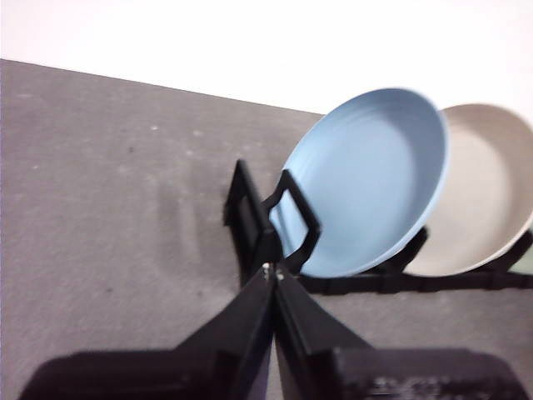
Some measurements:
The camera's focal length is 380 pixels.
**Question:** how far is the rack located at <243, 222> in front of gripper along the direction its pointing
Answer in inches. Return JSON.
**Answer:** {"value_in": 8.9}

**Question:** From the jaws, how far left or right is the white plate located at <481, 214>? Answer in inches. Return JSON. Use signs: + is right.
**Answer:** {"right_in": 8.4}

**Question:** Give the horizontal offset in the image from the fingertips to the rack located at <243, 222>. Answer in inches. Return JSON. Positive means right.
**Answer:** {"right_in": -1.1}

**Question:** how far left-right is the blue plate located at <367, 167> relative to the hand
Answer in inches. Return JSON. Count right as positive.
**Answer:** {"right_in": 3.8}

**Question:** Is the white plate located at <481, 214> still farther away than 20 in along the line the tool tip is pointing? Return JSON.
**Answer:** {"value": false}

